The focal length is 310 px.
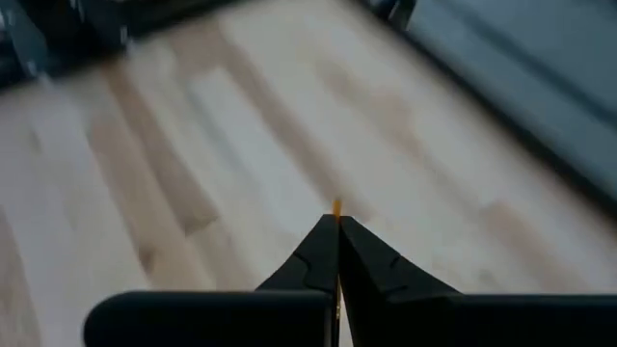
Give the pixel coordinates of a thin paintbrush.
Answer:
(336, 208)

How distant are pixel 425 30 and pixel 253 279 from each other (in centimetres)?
38.7

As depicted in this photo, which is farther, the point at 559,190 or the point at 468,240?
the point at 559,190

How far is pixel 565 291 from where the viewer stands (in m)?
0.284

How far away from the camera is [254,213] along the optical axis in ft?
1.022

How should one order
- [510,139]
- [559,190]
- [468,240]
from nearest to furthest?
[468,240]
[559,190]
[510,139]

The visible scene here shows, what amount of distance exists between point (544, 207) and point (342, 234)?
1.085 feet

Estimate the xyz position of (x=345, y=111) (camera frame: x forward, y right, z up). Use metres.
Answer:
(0.374, 0.043, 0.076)

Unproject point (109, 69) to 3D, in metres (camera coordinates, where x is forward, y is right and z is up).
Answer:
(0.397, -0.255, 0.134)

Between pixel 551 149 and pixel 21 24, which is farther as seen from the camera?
pixel 21 24

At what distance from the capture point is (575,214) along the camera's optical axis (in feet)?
1.049

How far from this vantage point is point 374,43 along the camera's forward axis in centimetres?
42.9

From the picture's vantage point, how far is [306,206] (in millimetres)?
316

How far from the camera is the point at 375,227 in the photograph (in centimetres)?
30.7

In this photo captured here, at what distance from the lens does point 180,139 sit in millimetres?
350

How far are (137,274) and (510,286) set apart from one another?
0.339 meters

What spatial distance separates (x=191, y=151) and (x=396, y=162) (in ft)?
0.737

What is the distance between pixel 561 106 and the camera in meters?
0.411
